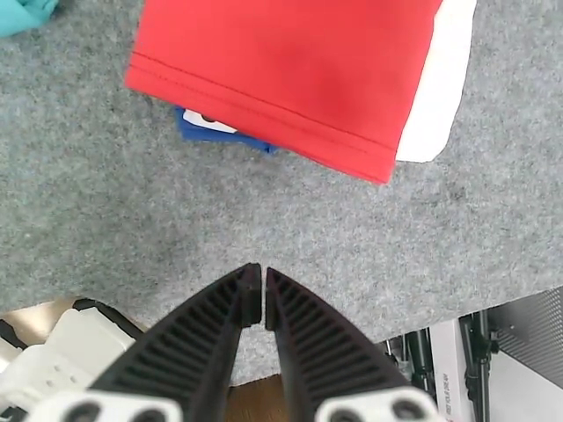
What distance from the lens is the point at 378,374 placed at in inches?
3.35

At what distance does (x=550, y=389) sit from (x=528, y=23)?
93.3 centimetres

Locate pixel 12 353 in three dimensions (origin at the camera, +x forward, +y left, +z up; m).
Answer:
(0.230, 0.161, -0.083)

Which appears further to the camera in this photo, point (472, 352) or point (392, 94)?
point (472, 352)

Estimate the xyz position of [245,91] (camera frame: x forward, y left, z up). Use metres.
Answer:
(0.185, 0.021, 0.056)

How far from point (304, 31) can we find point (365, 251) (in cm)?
15.9

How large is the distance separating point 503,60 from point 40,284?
13.23 inches

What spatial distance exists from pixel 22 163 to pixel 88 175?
0.034 metres

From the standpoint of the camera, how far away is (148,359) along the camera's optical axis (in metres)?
0.087

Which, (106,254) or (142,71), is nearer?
(142,71)

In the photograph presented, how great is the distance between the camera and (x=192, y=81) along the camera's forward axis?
0.186 meters

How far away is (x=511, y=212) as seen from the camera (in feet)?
1.018

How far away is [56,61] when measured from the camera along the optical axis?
214 mm

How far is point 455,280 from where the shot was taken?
31.0cm

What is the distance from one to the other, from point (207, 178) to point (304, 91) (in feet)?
0.296

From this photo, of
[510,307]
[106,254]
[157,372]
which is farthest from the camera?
[510,307]

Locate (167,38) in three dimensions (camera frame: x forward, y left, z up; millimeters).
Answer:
(183, 56, 80)

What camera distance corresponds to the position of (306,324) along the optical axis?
10.2cm

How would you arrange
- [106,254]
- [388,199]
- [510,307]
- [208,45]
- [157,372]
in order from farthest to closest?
[510,307] → [388,199] → [106,254] → [208,45] → [157,372]

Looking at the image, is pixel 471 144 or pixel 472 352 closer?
pixel 471 144

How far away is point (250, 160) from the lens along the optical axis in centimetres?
25.1

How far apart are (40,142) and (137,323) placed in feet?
0.400

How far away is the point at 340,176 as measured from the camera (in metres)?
0.269
